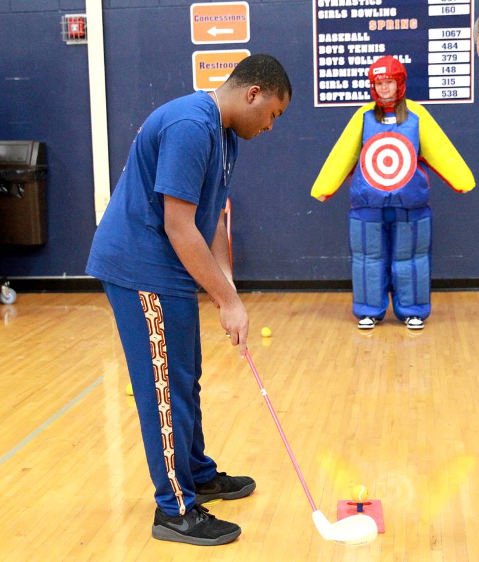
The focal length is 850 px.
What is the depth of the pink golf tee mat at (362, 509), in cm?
254.9
